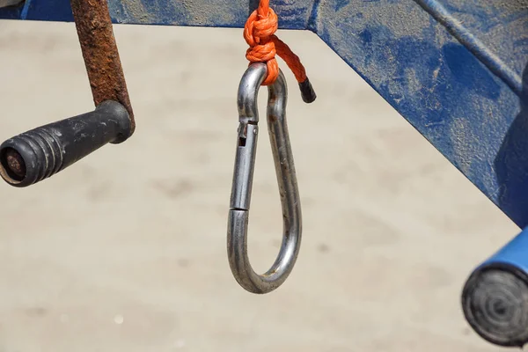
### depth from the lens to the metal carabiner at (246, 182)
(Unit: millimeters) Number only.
639

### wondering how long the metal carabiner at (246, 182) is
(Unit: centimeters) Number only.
12.8

